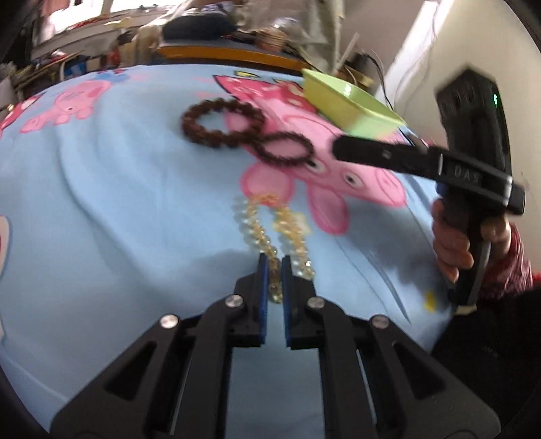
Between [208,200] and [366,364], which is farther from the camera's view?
[208,200]

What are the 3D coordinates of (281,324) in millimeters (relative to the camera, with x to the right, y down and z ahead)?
(4, 61, 103)

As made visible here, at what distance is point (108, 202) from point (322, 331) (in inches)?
5.77

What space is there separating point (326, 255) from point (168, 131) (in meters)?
0.176

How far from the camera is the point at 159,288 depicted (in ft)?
0.307

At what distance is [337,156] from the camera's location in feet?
0.425

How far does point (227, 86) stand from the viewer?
0.279 m

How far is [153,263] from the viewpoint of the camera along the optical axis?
0.100 m

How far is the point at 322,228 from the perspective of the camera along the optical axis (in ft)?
0.508

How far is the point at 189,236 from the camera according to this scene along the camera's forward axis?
118mm

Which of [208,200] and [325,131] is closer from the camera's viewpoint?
[208,200]

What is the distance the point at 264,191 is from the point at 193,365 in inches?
5.13

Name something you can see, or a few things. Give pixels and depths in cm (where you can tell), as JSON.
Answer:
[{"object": "blue cartoon blanket", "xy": [118, 203], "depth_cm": 11.2}, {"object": "yellow bead bracelet", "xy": [271, 230]}, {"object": "green tray", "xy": [358, 111], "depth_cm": 24.6}, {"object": "small dark bracelet", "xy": [287, 150]}, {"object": "large brown bracelet", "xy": [221, 123]}]

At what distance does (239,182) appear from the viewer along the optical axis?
0.157 metres

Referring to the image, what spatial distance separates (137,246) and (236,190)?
0.265 ft

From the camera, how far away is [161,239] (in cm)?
11.0

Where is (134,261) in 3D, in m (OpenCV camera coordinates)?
(-0.079, 0.027, 0.096)

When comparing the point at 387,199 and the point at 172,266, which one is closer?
the point at 172,266
